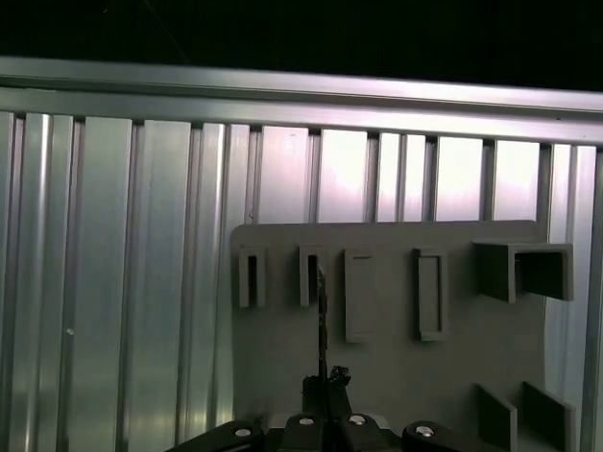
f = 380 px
Question: Does the spot at x=364, y=309 lie beyond 6 inches of the camera?
Answer: yes

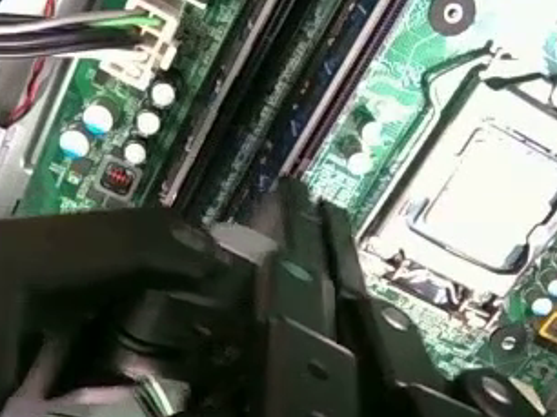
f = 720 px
Question: Does the spot at x=352, y=4 lie beyond 16 inches of the camera?
Answer: no

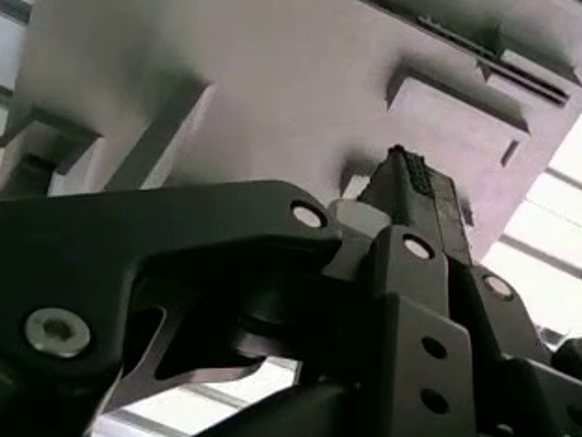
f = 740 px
Question: Does the spot at x=231, y=233 lie beyond 2.1 inches of the camera?
Answer: yes

